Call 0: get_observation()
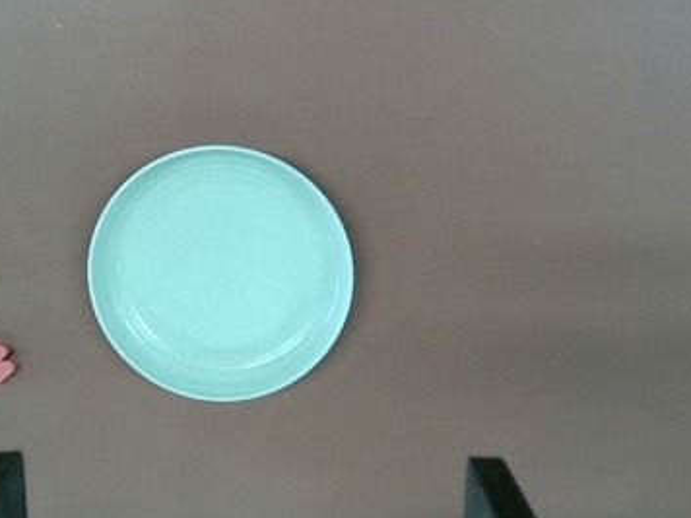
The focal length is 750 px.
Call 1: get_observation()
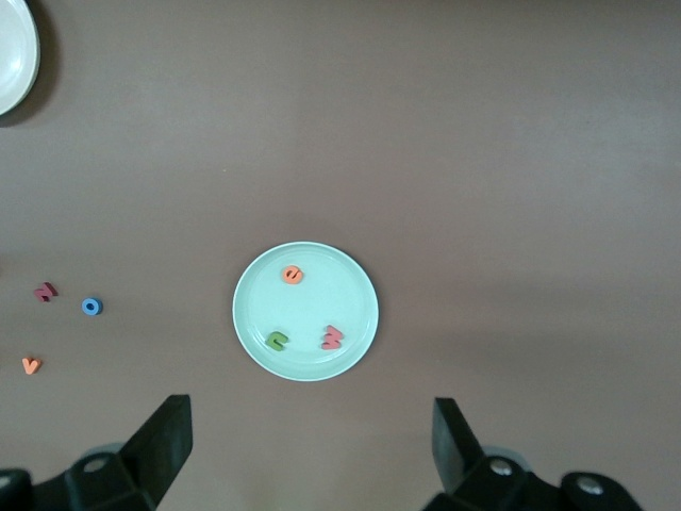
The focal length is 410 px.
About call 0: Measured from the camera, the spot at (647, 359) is 0.614m away.
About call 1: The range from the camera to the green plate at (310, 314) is 0.581m.
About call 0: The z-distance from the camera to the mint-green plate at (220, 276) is 0.581m.
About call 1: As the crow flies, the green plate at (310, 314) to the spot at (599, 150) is 0.441m.
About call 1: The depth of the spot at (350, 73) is 0.525m.
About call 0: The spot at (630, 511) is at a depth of 0.647m.
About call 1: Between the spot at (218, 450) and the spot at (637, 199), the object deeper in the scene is the spot at (218, 450).
